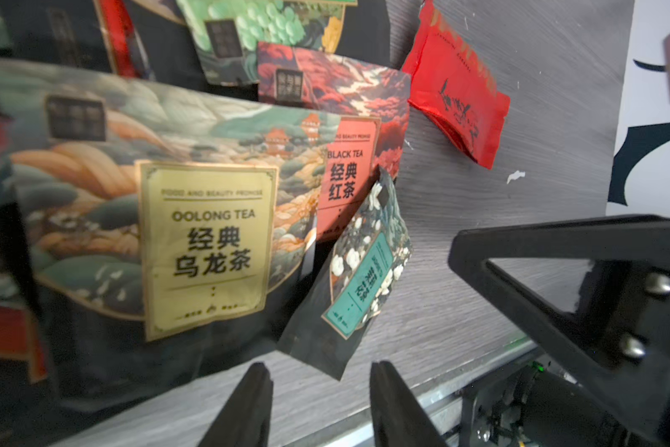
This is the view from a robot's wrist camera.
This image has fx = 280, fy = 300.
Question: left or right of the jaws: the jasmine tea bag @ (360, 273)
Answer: right

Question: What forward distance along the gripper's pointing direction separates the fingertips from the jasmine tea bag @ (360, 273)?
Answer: roughly 1.7 in

